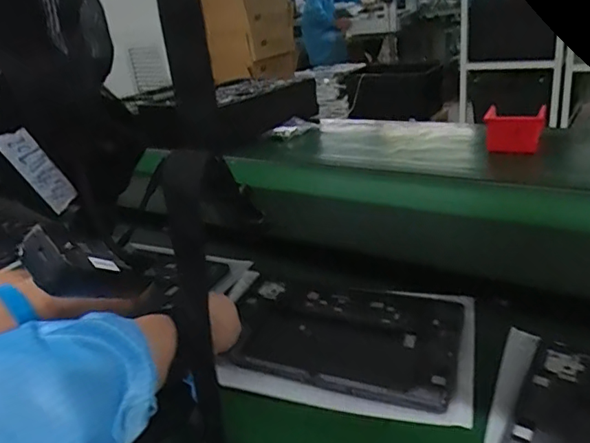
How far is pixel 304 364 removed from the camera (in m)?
0.52

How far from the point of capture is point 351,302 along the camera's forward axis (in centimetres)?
60.5

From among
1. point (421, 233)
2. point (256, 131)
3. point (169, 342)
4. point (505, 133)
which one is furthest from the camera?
point (256, 131)

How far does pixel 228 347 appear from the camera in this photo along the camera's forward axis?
518mm

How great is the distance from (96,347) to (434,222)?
1.848ft

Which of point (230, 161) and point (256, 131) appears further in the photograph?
point (256, 131)

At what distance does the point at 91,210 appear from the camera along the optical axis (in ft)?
1.19

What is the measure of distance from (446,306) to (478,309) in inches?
1.37

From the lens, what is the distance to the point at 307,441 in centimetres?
43.7

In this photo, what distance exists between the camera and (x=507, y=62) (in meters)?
2.54

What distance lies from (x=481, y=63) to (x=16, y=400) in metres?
2.71

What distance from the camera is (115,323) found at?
1.217ft

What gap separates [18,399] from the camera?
0.28 metres

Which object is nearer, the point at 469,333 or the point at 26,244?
the point at 26,244

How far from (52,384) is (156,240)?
157 mm

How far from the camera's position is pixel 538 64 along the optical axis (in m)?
2.44

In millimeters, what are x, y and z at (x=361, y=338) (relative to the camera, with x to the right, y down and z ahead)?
(71, 124, 549)

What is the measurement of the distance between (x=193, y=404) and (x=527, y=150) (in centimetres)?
82.4

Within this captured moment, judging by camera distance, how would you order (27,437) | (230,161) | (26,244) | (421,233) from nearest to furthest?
(27,437), (26,244), (421,233), (230,161)

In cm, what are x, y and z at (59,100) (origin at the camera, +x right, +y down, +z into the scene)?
(-15.2, -7.8, 33.4)

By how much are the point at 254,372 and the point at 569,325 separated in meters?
0.32

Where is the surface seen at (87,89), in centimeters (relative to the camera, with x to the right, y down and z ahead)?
(-13.8, -8.8, 34.4)

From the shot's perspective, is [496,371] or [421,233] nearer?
[496,371]
